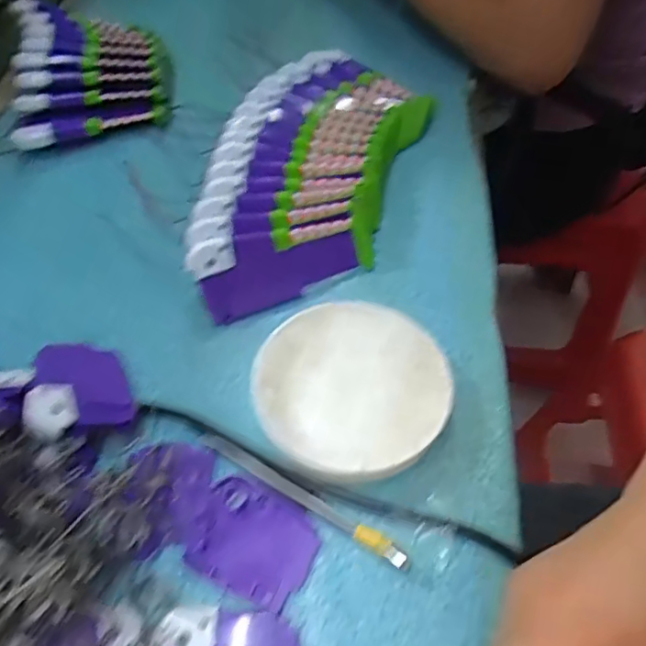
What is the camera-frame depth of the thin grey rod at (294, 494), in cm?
29.5
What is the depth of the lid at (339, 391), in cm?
32.7
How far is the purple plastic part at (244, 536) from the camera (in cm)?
28.8
